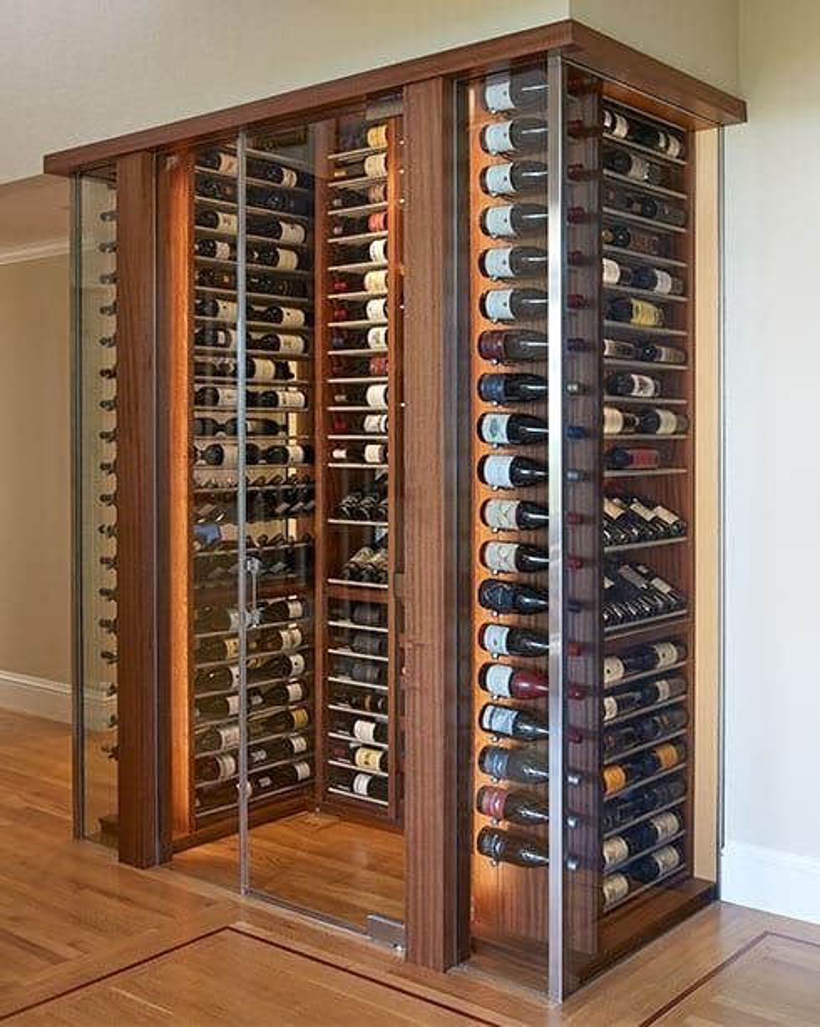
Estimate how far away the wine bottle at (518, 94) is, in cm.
348.4
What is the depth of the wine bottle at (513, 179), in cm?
351.2
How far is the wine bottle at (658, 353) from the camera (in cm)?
397.3
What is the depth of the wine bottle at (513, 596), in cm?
358.0
